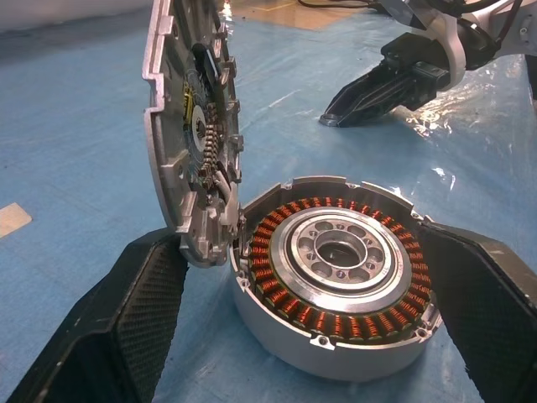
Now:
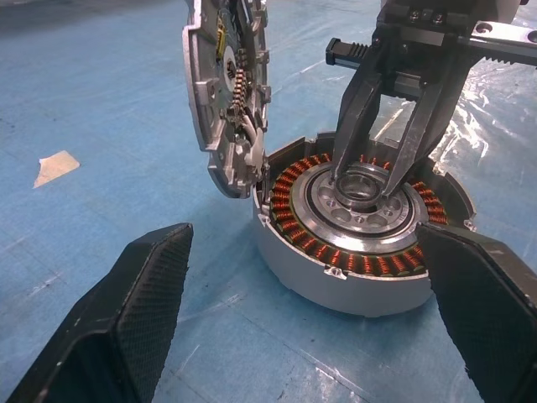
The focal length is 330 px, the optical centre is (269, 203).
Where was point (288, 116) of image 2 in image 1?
[258, 154]
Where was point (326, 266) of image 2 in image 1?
[312, 335]
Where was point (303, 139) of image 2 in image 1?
[279, 186]
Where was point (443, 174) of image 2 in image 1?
[421, 217]
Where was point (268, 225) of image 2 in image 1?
[248, 290]
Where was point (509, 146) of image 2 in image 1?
[477, 176]
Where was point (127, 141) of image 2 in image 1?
[87, 188]
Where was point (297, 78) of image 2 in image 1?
[265, 113]
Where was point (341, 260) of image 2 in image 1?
[327, 324]
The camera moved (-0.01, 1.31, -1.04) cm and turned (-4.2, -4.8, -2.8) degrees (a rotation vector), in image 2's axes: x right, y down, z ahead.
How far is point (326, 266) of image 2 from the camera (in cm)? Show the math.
Match in image 1: (312, 335)
Lens distortion: small
With the camera's turn undone = (312, 335) rotated by (4.2, 4.8, 2.8) degrees = (333, 312)
Shift in y = 312 - 266 = 46 px
Pixels from centre = 312 - 203 = 109 px
Depth = (focal length × move down - pixels from centre × move ahead) / shift = (330 × 1.31 - 109 × (-1.04)) / 46 = (432.3 - (-113.36)) / 46 = 545.66 / 46 = 11.9 cm
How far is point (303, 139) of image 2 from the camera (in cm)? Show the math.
Match in image 1: (279, 186)
Lens distortion: small
With the camera's turn undone = (279, 186) rotated by (4.2, 4.8, 2.8) degrees = (308, 163)
Shift in y = 163 - 139 = 24 px
Pixels from centre = 163 - 203 = -40 px
Depth = (focal length × move down - pixels from centre × move ahead) / shift = (330 × 1.31 - (-40) × (-1.04)) / 24 = (432.3 - 41.6) / 24 = 390.7 / 24 = 16.3 cm
